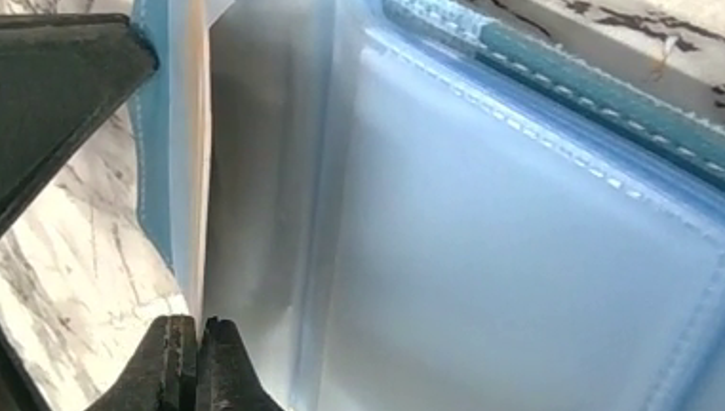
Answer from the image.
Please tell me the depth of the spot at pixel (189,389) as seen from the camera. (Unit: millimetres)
104 millimetres
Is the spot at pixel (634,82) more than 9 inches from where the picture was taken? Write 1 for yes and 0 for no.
0
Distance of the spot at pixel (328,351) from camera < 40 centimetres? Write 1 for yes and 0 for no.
1
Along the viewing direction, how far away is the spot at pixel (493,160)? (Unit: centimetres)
11.6 centimetres
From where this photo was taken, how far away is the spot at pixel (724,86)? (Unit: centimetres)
9.8 centimetres
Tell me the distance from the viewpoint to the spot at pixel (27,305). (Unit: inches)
13.8 inches
